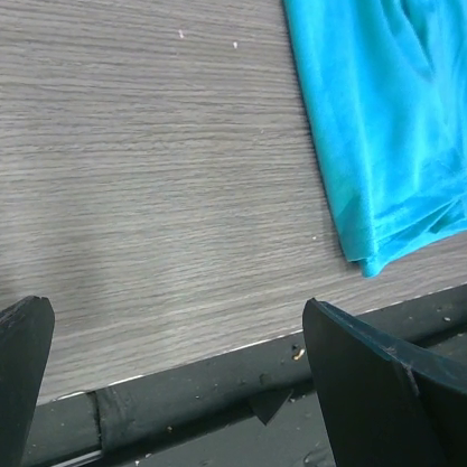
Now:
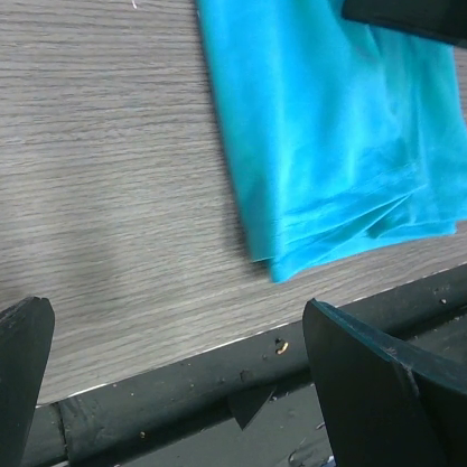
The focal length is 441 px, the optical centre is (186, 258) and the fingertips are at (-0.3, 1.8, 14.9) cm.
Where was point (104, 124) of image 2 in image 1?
[151, 137]
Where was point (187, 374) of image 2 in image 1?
[211, 373]
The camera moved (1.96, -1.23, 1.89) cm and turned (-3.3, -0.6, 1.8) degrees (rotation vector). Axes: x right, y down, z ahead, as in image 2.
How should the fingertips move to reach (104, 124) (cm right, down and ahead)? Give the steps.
In image 1: (151, 137)
Lens distortion: small
Without the rotation = (151, 137) rotated by (3.3, 0.6, -1.8) degrees = (151, 110)
Parallax in x = 151 − 104 = 47 px
Pixels from centre = 151 − 186 = -35 px
Depth = (focal length × move right − pixels from centre × move ahead) ÷ parallax = (441 × 1.96 − (-35) × 1.89) ÷ 47 = (864.36 − (-66.15)) ÷ 47 = 930.51 ÷ 47 = 19.8 cm
Right of the camera = (x − centre x) × depth ÷ focal length = (104 − 186) × 19.8 ÷ 441 = -3.7 cm
Down from the camera = (y − centre y) × depth ÷ focal length = (124 − 258) × 19.8 ÷ 441 = -6.0 cm
Offset = (right, down, depth) − fingertips = (-3.7, -6.0, 19.8) − (-0.3, 1.8, 14.9) = (-3.4, -7.8, 4.9) cm
Is that point where the fingertips would close? no
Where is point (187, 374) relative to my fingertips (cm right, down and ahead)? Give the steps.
In image 1: (211, 373)
Lens distortion: small
Without the rotation = (211, 373) rotated by (3.3, 0.6, -1.8) degrees = (218, 345)
Parallax in x = 218 − 187 = 31 px
Pixels from centre = 218 − 186 = 32 px
Depth = (focal length × move right − pixels from centre × move ahead) ÷ parallax = (441 × 1.96 − 32 × 1.89) ÷ 31 = (864.36 − 60.48) ÷ 31 = 803.88 ÷ 31 = 25.9 cm
Right of the camera = (x − centre x) × depth ÷ focal length = (187 − 186) × 25.9 ÷ 441 = 0.1 cm
Down from the camera = (y − centre y) × depth ÷ focal length = (374 − 258) × 25.9 ÷ 441 = 6.8 cm
Offset = (right, down, depth) − fingertips = (0.1, 6.8, 25.9) − (-0.3, 1.8, 14.9) = (0.4, 5.0, 11.0) cm
Is that point where the fingertips would close? no
